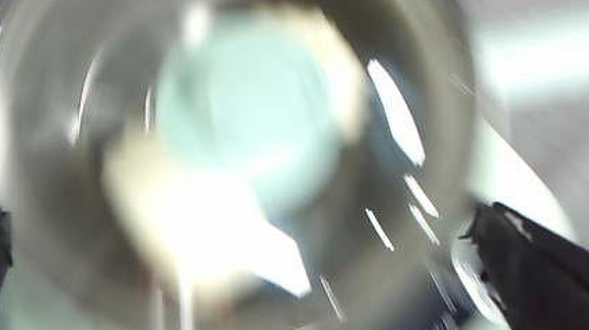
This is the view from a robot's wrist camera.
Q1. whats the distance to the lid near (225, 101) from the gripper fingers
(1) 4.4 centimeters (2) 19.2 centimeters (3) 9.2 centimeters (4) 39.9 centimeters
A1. 1

